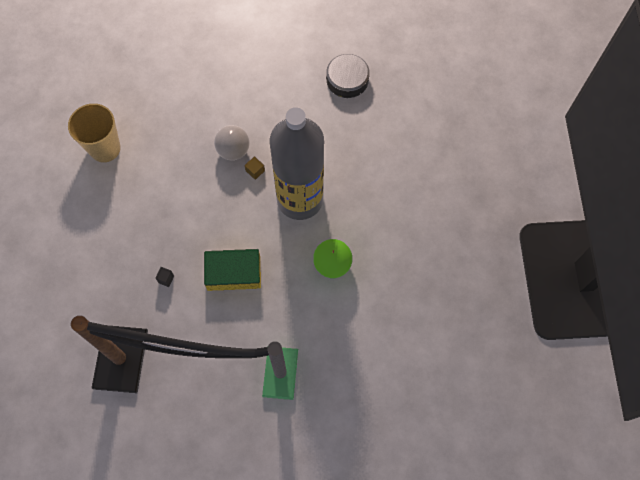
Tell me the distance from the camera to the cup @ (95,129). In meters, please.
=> 1.48
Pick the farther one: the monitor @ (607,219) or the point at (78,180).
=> point at (78,180)
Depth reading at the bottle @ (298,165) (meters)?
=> 1.23
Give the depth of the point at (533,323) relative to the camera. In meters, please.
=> 1.37
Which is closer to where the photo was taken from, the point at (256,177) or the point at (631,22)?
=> point at (631,22)
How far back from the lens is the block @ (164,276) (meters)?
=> 1.37
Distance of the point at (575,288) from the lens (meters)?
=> 1.39
